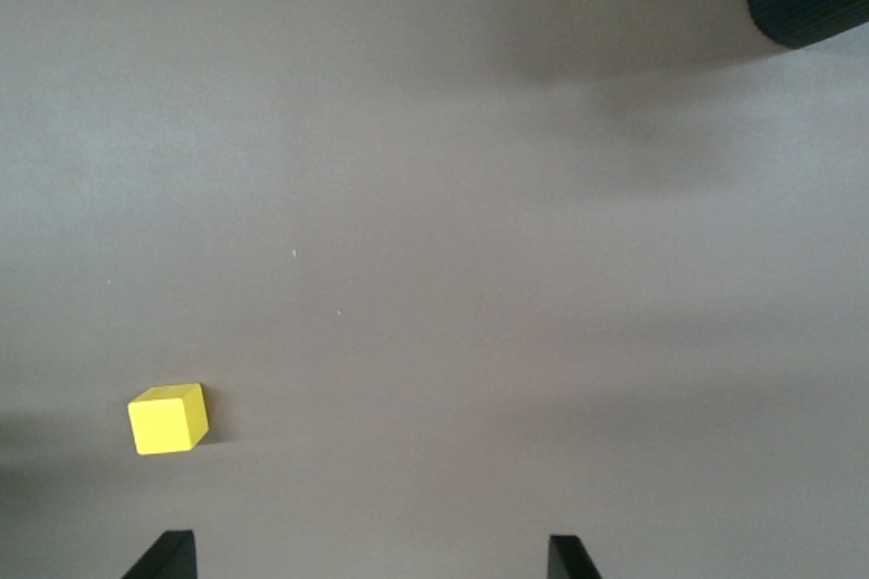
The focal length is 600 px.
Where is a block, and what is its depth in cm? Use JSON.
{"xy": [166, 418], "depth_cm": 51.9}
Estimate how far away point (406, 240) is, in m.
0.540
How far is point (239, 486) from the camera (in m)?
0.588
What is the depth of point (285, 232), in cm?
53.9
